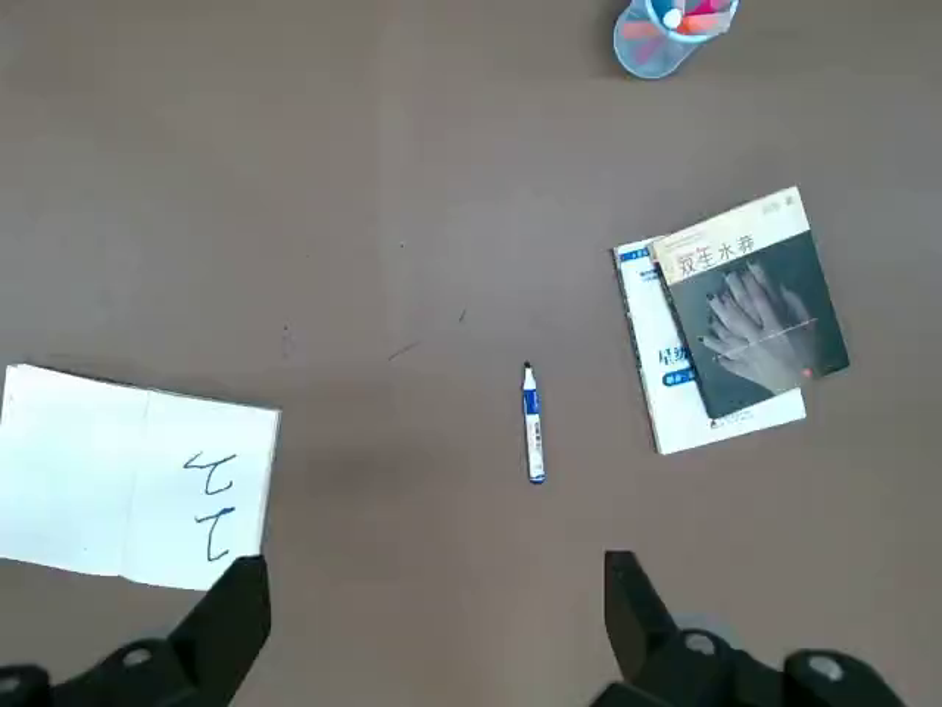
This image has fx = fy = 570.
| viewer distance to the page located at (x=203, y=470) | 617 millimeters |
| breadth of the page located at (x=203, y=470) | 139 millimeters |
| the page located at (x=203, y=470) tip-to-tip length | 208 millimeters |
